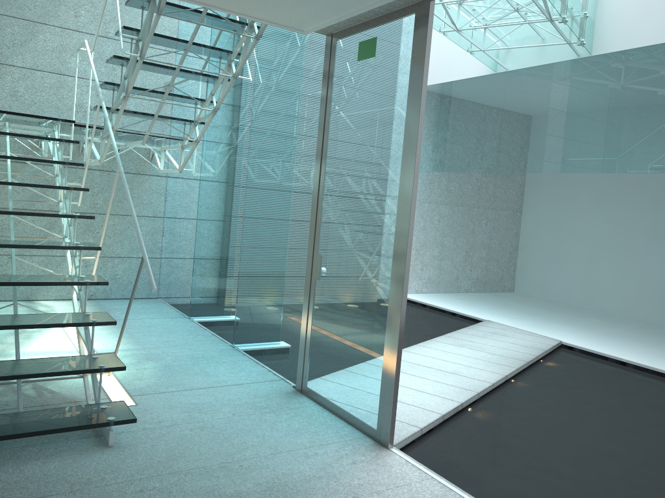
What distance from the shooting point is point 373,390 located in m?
2.76

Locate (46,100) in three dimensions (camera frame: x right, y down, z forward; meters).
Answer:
(-2.50, -1.12, 5.03)

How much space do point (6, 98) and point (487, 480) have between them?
4710mm

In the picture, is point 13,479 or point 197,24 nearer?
point 13,479

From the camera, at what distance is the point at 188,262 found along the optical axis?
5.01 meters

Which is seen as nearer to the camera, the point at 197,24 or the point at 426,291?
the point at 197,24

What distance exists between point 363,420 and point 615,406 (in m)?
1.95

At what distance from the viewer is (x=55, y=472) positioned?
7.09 feet

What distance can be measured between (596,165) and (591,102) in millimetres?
586

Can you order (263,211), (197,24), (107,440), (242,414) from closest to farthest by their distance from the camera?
(107,440)
(242,414)
(197,24)
(263,211)

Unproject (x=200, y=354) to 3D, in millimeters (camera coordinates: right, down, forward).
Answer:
(-890, 849, 3896)

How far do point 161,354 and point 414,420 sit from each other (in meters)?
1.76

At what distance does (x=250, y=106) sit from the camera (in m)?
4.09

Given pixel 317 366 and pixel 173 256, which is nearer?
pixel 317 366

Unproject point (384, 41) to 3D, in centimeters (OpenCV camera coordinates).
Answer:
(26, -92, 281)

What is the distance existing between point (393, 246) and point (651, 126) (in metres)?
3.30

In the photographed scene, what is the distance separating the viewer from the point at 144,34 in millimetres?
3506

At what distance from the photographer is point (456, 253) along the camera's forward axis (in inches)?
313

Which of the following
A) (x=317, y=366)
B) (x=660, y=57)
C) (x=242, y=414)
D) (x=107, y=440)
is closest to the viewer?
(x=107, y=440)

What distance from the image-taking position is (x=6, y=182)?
334 centimetres

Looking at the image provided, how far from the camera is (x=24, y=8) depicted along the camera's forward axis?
488 cm

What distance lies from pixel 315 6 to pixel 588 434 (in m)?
2.70

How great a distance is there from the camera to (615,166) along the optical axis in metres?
5.02
